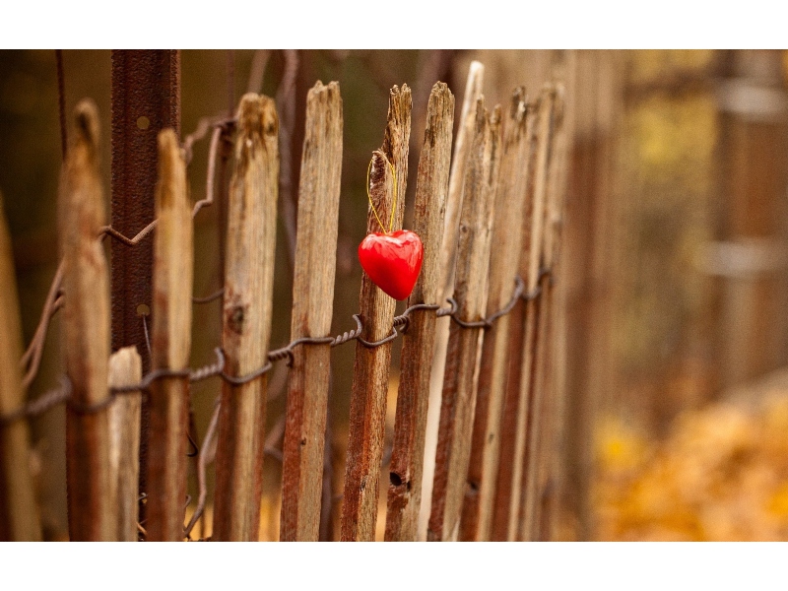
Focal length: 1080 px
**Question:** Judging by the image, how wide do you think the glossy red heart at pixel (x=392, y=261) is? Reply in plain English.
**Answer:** Looks like 50 mm.

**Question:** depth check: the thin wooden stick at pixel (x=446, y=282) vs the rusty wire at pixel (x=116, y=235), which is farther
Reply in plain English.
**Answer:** The thin wooden stick lies farther out.

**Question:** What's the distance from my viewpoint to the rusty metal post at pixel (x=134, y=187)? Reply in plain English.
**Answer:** Somewhere near 927 mm.

